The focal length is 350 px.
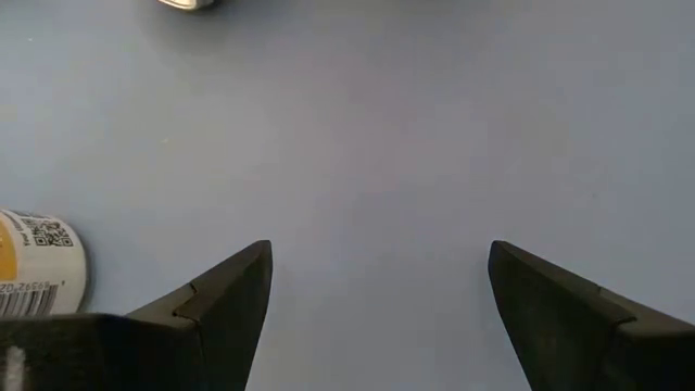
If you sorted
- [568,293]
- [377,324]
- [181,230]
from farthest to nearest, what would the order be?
1. [181,230]
2. [377,324]
3. [568,293]

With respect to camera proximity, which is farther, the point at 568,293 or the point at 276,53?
the point at 276,53

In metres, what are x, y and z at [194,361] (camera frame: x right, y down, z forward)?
(-0.028, 0.029, 0.062)

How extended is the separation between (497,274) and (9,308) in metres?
0.15

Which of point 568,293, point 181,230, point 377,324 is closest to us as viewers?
point 568,293

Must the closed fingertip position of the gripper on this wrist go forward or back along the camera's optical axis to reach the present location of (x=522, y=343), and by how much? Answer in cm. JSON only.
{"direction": "back", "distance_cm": 2.1}

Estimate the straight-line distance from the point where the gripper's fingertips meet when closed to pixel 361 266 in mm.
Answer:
23

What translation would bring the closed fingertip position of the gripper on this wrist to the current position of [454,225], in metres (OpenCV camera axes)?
(0.027, -0.009, 0.017)

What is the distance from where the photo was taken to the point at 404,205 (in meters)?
0.13

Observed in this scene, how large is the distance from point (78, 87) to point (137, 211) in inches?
3.02

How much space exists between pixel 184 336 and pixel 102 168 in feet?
0.46

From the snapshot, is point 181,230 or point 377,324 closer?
point 377,324

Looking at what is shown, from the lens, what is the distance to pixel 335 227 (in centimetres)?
13.4

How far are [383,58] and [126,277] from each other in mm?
142

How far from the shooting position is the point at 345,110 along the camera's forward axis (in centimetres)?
14.2

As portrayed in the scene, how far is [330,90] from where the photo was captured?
0.14 metres

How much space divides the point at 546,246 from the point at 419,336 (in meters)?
0.05

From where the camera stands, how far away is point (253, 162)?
5.75 inches

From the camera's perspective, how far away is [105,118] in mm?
166

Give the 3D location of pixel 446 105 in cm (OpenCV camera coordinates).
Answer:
(3.7, -3.5, 13.4)

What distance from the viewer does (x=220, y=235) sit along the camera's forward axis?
143 mm

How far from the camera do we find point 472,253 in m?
0.12

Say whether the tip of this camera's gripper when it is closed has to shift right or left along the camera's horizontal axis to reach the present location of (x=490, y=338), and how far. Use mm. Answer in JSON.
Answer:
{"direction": "right", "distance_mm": 36}

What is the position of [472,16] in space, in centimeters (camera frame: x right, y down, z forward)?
(4.9, -7.2, 13.9)

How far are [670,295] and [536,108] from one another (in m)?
0.07

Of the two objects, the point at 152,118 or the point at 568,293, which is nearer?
the point at 568,293

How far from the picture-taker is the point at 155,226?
15.0 centimetres
